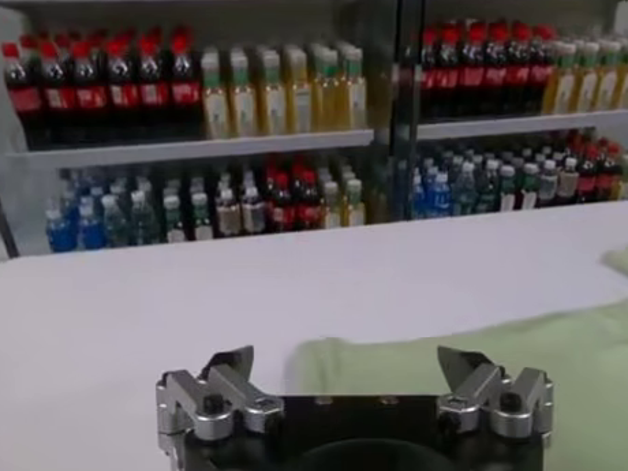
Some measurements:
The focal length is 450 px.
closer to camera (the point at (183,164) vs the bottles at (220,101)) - The bottles at (220,101).
